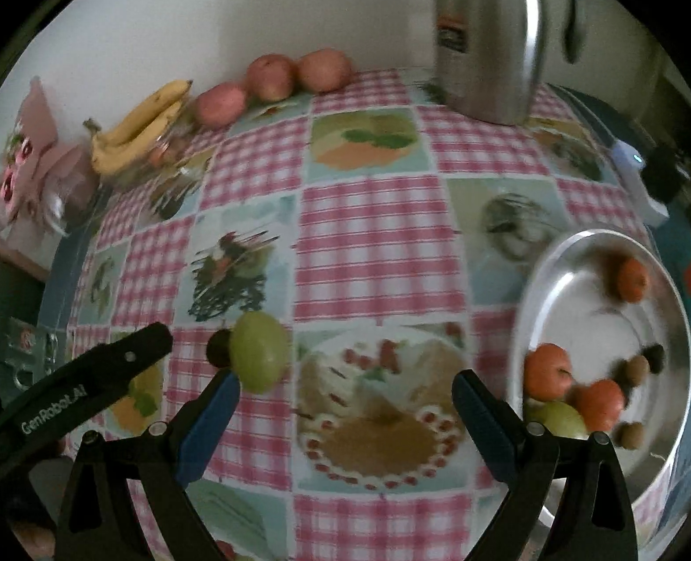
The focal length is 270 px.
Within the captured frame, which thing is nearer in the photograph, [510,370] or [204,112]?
[510,370]

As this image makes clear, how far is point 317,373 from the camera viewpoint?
0.17m

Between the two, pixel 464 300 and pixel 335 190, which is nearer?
pixel 464 300

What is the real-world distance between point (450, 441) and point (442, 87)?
353 mm

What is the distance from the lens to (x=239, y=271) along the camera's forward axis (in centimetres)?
21.9

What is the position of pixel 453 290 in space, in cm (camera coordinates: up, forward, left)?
(-0.6, 17.9, -7.6)

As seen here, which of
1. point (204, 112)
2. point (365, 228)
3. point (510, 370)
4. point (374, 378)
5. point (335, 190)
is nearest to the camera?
point (510, 370)

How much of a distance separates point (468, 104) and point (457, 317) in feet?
0.79

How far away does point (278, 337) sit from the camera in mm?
163

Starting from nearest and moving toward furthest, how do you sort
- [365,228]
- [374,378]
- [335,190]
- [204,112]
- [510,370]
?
[510,370] < [374,378] < [365,228] < [335,190] < [204,112]

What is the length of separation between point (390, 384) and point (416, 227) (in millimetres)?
118

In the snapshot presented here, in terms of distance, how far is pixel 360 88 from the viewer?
30.1cm

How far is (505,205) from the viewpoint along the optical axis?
19.6cm

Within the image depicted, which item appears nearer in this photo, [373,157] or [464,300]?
[464,300]

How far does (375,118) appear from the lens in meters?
0.26

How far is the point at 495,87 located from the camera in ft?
0.66

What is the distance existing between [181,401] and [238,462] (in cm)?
7.3

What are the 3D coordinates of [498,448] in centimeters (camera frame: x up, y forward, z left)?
(-5.2, 6.3, -4.9)

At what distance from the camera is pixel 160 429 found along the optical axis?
6.1 cm

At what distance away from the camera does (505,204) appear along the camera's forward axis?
0.20 m

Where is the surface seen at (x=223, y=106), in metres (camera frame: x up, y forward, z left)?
(0.245, 0.293, 0.168)

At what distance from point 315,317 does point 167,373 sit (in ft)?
0.50

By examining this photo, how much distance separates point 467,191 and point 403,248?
0.267ft
